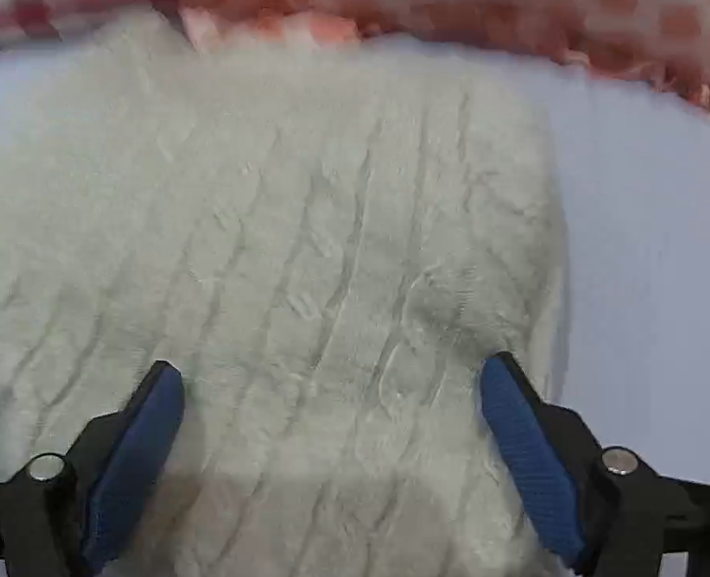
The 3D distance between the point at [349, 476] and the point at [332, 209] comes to 8.3 cm.
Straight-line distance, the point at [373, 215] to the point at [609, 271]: 9.9 cm.
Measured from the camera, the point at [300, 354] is 13.5 cm away.
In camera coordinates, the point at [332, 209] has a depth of 15.7 cm.
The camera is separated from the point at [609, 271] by 17.7 cm.
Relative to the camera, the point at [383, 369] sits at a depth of 13.4 cm.
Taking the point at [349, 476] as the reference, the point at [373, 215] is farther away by 3.7 cm.
